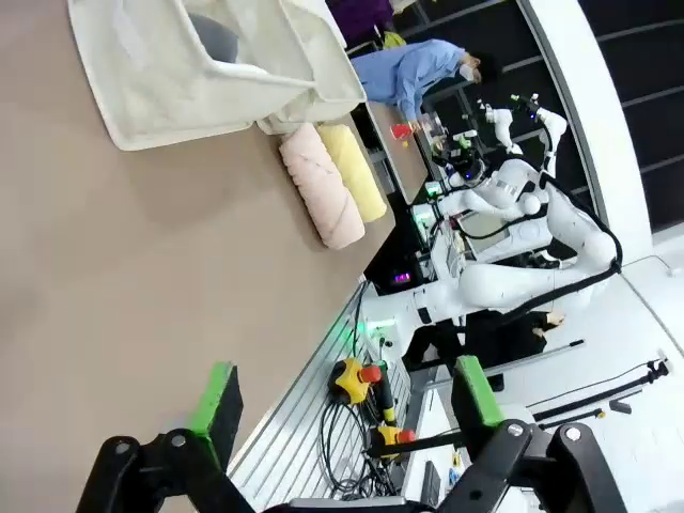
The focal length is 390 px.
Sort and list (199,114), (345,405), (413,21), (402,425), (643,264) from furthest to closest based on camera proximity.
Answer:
1. (413,21)
2. (643,264)
3. (402,425)
4. (345,405)
5. (199,114)

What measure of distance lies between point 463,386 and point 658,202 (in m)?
4.696

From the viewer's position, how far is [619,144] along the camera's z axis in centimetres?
322.4

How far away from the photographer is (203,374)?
0.351m

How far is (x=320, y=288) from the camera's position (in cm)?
61.9

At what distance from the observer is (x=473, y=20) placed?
349.3 centimetres

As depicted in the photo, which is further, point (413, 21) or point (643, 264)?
point (413, 21)

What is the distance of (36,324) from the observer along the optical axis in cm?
21.4

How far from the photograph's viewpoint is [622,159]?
10.683 feet

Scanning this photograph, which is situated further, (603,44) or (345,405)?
(603,44)

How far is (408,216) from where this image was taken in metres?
2.006

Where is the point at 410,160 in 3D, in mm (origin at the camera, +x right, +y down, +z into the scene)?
(453, -665, 2448)

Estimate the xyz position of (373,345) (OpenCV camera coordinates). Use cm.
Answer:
(8.5, 21.9, 100.6)

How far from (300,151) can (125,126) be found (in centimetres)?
32.5

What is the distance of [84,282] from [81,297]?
0.013 metres

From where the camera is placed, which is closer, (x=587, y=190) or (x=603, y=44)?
(x=603, y=44)

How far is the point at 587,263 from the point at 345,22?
7.229ft

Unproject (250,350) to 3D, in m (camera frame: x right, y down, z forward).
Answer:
(-0.103, 0.099, 0.424)

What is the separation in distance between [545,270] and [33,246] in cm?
97.9

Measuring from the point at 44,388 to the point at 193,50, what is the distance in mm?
284

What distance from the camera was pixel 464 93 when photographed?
3.867 m

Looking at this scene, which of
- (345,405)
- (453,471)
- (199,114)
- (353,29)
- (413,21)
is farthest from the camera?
(413,21)

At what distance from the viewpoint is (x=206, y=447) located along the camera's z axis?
0.091 meters
